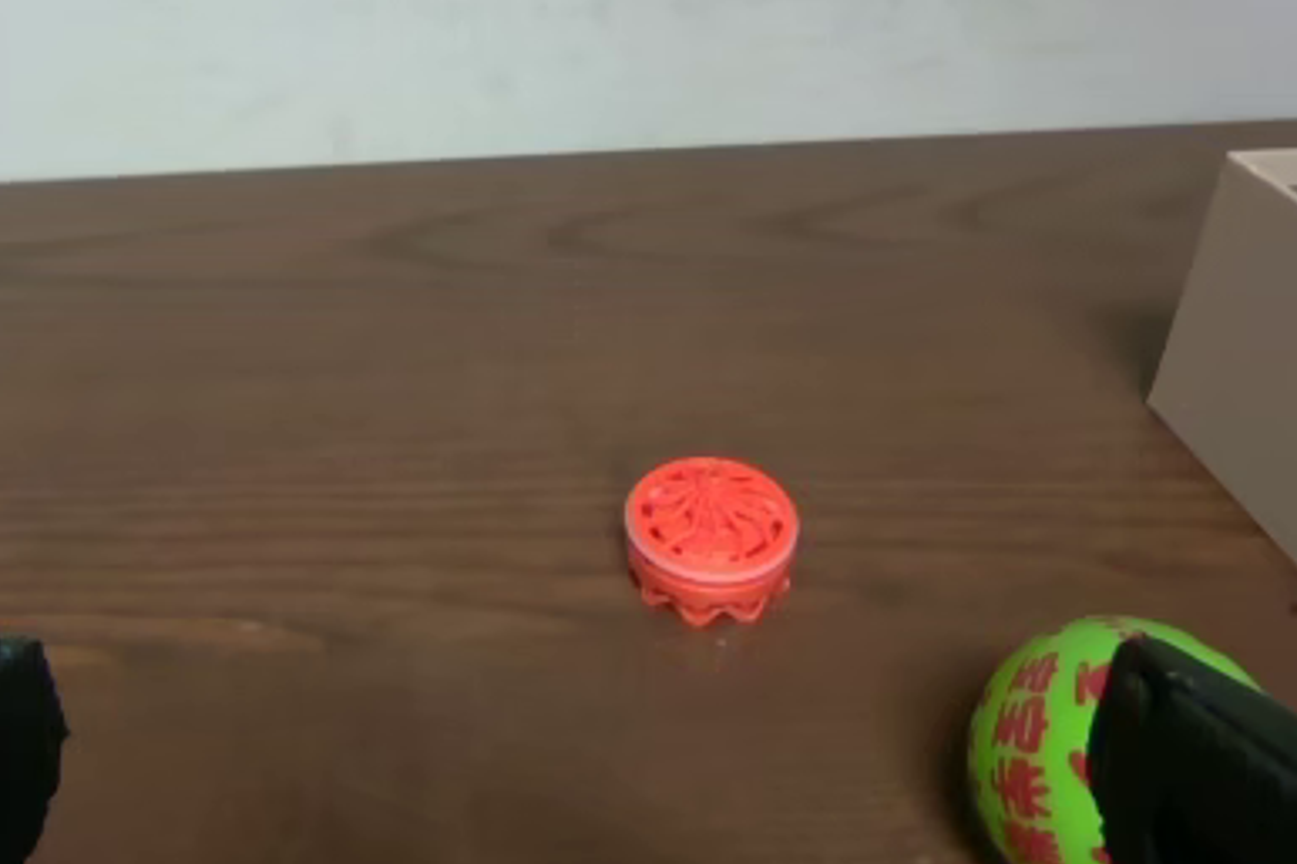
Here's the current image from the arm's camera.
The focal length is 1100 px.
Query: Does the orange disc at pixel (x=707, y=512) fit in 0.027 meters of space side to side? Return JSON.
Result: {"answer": false}
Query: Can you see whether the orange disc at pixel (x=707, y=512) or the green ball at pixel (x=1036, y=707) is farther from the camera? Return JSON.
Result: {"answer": "orange disc"}
